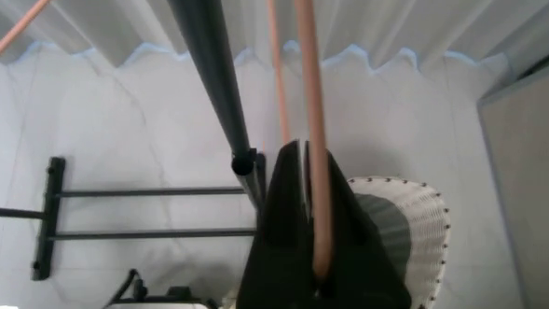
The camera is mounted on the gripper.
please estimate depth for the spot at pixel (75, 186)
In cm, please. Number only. 106.0
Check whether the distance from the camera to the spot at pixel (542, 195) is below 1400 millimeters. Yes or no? yes
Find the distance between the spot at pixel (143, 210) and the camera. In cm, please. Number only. 104.2
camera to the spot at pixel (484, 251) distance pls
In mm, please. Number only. 1024
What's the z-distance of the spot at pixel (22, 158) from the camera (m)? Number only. 1.077
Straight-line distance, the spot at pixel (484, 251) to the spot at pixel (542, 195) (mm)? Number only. 258
